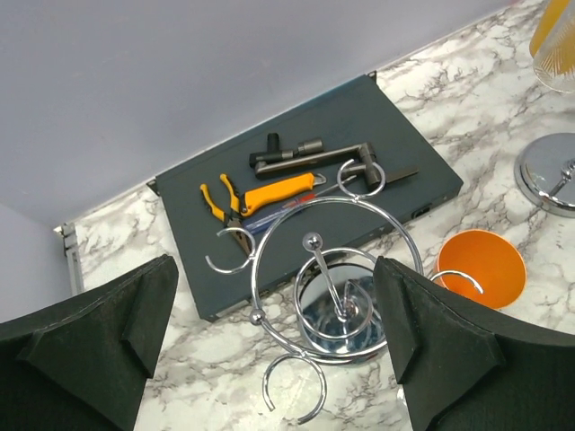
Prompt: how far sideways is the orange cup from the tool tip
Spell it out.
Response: Twenty-two centimetres right

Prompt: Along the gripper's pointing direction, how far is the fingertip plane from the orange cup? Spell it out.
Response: Fourteen centimetres

